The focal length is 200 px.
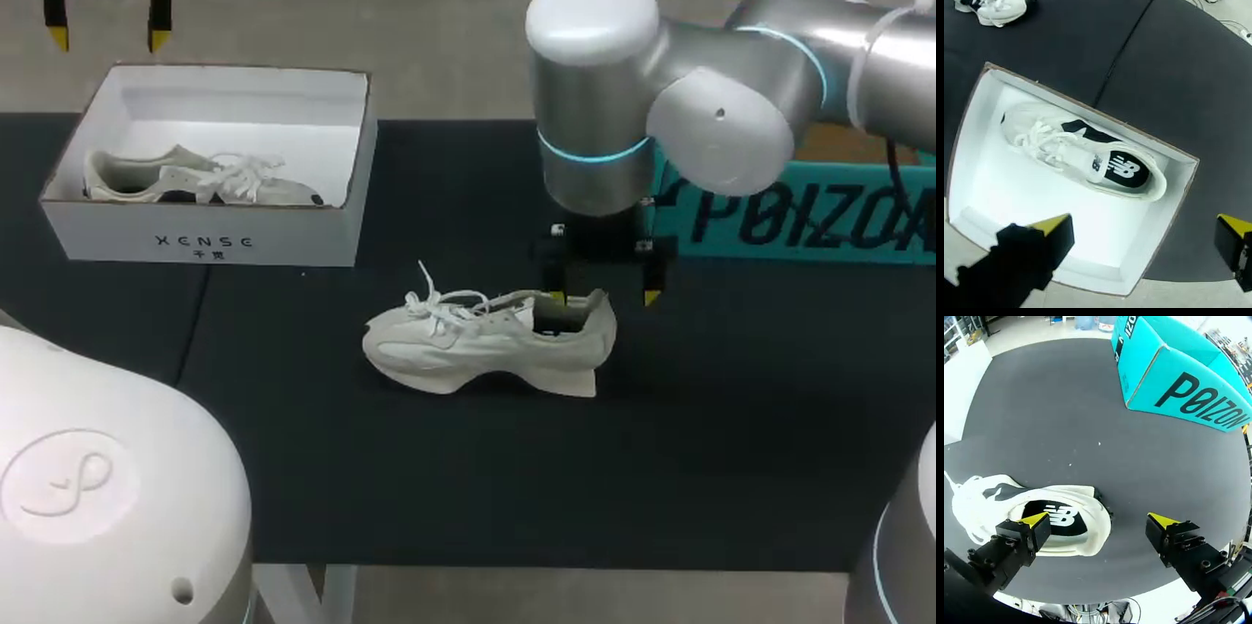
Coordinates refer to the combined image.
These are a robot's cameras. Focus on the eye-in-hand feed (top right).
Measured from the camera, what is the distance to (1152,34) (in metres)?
0.352

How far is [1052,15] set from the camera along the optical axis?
339 mm

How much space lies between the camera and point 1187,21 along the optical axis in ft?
1.149

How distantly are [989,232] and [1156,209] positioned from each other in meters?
0.342

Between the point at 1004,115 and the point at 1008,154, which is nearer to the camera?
the point at 1004,115

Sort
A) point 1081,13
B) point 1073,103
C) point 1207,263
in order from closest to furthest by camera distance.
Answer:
point 1073,103 < point 1081,13 < point 1207,263

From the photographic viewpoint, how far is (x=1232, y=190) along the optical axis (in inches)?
15.65

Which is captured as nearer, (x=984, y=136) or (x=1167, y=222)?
(x=1167, y=222)

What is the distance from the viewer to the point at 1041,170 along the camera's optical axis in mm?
367

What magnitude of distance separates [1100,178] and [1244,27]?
1.838 meters

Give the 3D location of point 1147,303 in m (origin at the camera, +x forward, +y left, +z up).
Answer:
(1.312, -0.342, -1.307)

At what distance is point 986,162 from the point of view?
359 millimetres

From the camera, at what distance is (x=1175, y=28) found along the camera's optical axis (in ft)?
1.154

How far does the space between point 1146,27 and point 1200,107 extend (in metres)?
0.214

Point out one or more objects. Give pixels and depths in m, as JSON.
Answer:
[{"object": "shoebox", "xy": [1000, 200], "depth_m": 0.368}]

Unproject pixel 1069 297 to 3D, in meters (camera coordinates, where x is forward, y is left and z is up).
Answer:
(1.267, 0.305, -1.139)

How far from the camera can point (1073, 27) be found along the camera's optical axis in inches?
13.57

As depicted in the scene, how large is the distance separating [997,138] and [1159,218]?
0.342 meters
